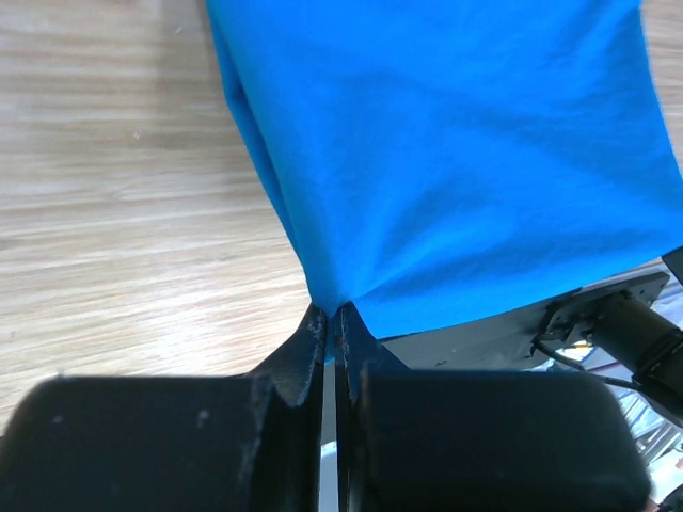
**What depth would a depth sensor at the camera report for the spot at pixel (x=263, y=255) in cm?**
Roughly 22.2 cm.

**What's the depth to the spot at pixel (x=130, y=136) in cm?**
It's roughly 16.3 cm from the lens.

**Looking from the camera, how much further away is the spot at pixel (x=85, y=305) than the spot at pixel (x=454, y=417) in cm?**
About 16.1 cm further away.

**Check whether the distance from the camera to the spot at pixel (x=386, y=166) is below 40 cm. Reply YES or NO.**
YES.

